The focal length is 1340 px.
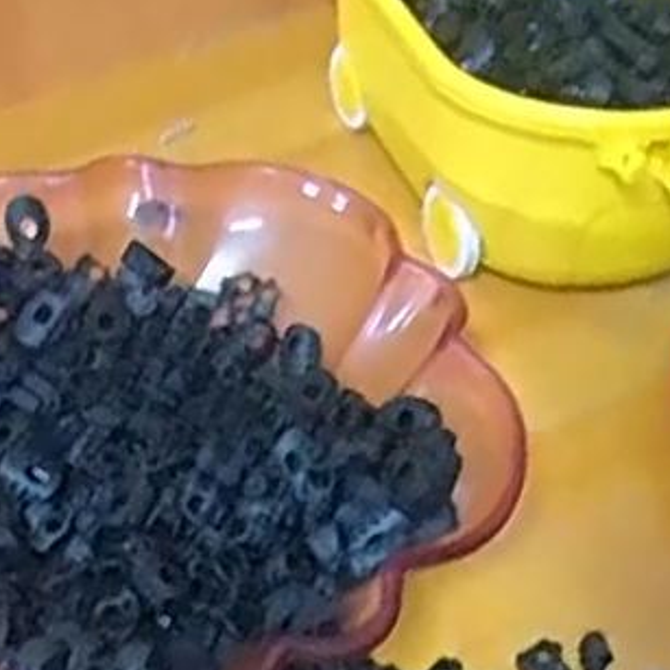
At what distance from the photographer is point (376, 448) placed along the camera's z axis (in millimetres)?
451

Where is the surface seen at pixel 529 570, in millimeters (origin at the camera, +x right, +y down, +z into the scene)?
(69, 84, 478)

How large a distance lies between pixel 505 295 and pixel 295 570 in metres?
0.189

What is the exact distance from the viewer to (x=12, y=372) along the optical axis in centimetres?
48.4

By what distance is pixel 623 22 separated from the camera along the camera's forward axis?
571 millimetres

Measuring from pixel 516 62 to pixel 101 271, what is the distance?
189 mm

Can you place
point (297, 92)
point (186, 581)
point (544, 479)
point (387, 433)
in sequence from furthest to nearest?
point (297, 92) → point (544, 479) → point (387, 433) → point (186, 581)

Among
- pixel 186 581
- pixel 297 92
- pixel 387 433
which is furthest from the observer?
pixel 297 92

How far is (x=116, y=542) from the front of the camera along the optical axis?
426mm

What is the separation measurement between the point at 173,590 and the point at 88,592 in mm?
27

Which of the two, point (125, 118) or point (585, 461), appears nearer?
point (585, 461)

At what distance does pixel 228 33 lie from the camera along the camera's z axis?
2.596 feet

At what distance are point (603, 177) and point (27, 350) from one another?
0.222 meters

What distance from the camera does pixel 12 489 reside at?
0.456 m

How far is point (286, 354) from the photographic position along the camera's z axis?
50.9cm

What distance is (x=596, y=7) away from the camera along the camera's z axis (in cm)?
57.3

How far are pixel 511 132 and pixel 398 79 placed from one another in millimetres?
69

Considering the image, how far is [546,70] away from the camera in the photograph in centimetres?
54.6

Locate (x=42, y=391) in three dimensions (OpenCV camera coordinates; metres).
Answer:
(-0.106, 0.020, 0.478)

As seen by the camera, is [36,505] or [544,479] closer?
[36,505]

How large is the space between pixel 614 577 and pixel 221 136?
29.5 cm

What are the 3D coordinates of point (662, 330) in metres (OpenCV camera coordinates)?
(0.135, -0.002, 0.562)

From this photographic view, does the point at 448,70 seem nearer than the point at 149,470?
No
